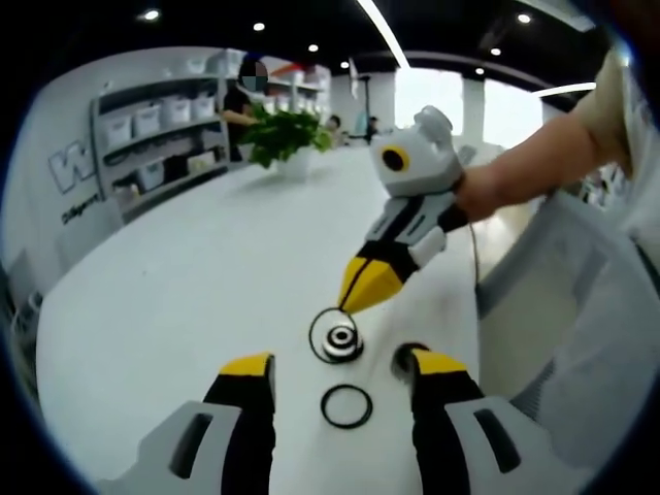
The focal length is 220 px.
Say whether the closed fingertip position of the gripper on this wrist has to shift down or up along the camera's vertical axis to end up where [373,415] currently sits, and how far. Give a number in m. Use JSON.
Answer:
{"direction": "down", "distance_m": 0.086}

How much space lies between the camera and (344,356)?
0.20 meters

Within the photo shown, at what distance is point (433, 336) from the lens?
0.726 feet

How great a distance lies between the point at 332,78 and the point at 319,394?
543.5cm

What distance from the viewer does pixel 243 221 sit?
50.8 cm

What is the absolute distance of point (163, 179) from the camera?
160.9 cm

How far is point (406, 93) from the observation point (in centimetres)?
379.4

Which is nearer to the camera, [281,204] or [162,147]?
[281,204]

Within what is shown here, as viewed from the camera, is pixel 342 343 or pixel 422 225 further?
pixel 342 343

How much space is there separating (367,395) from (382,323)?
3.64 inches

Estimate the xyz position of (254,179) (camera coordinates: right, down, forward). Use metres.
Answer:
(-0.368, -0.325, 0.886)

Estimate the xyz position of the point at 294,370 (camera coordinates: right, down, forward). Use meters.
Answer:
(-0.044, 0.119, 0.197)

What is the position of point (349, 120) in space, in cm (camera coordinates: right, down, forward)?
(25.7, -289.8, 414.4)

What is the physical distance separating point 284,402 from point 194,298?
0.719 feet

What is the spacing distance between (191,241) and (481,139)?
5.46 meters

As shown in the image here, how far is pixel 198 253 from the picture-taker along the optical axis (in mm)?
395

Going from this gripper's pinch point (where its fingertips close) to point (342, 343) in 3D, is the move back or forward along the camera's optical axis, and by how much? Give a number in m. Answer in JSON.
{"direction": "forward", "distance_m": 0.087}

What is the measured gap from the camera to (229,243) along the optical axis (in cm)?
41.7

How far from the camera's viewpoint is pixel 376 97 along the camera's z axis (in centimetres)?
404.9

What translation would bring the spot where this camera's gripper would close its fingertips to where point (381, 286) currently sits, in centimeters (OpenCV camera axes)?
(2.9, -3.4, 4.3)

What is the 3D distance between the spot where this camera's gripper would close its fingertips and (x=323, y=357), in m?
0.11

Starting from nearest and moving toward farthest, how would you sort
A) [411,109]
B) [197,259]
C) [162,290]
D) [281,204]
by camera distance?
[162,290], [197,259], [281,204], [411,109]

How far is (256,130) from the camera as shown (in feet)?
2.22

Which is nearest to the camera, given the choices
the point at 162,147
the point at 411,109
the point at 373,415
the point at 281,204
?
the point at 373,415

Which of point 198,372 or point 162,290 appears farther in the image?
point 162,290

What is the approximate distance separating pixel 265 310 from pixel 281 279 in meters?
0.06

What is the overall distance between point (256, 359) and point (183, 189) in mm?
2754
